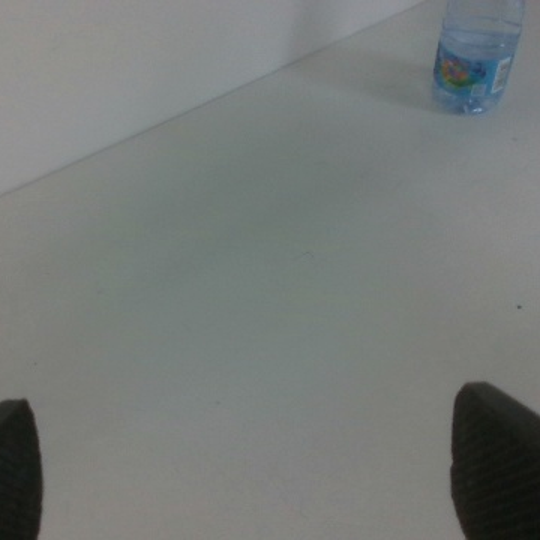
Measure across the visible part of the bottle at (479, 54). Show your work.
Actual span ≈ 6.5 cm
Endpoints: (436, 46), (513, 61)
Span in pixels = sqrt((513 - 436)^2 + (61 - 46)^2) = 78 px
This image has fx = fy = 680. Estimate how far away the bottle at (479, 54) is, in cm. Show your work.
Depth = focal length * actual span / span in pixels = 680 * 6.5 / 78 = 56.7 cm
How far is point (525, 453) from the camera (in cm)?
9.4
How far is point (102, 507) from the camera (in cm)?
40.8
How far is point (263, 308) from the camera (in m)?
0.498
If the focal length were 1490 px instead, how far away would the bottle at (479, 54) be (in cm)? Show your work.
Depth = focal length * actual span / span in pixels = 1490 * 6.5 / 78 = 124.2 cm
